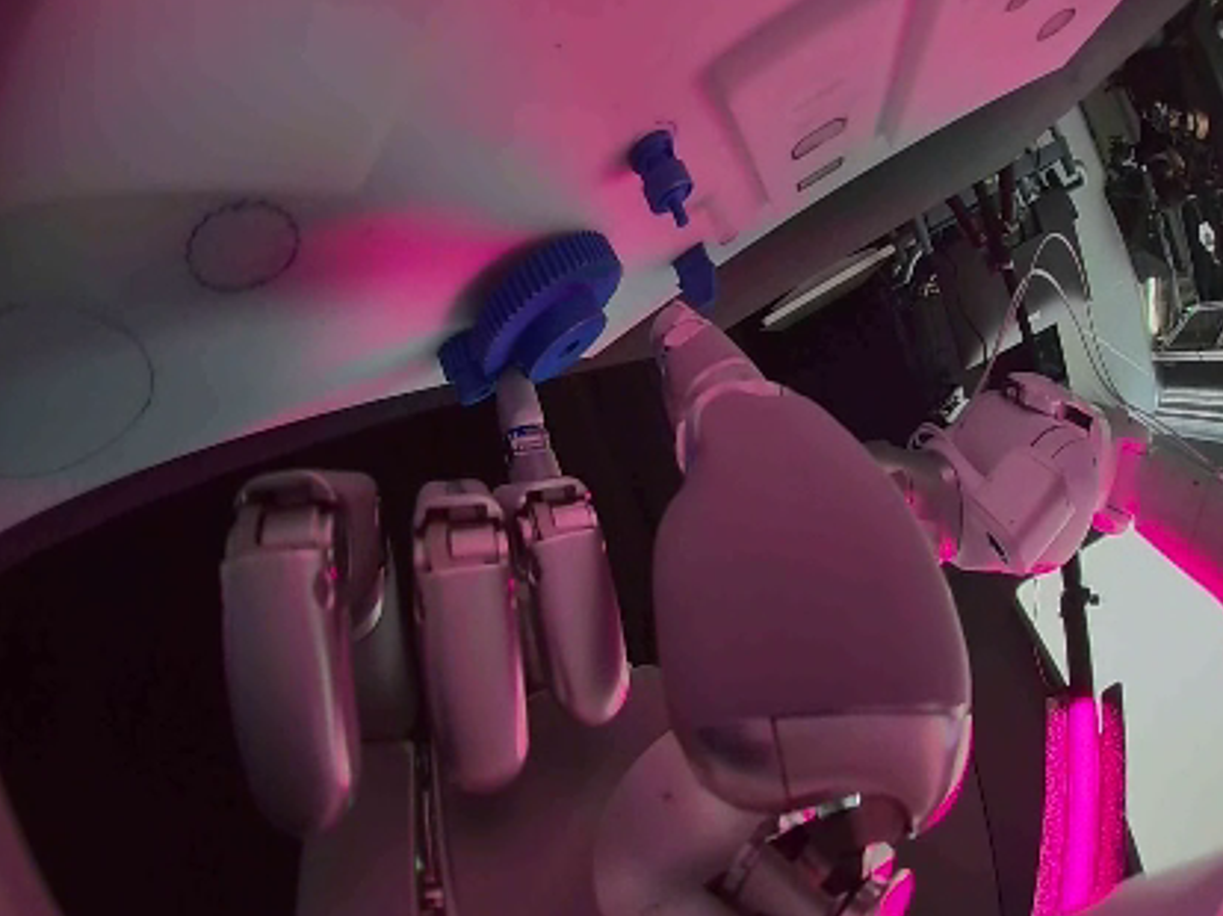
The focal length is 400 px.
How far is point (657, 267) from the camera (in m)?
0.214
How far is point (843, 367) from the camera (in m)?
2.265
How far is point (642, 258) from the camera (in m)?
0.190
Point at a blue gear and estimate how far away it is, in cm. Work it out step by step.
Location: (547, 308)
Edge pixels: (459, 397), (609, 246)
Span in pixels = √((609 − 459)² + (397 − 246)²) = 213 px
Actual span ≈ 7.5 cm
Depth = focal length × actual span / span in pixels = 400 × 7.5 / 213 = 14.1 cm
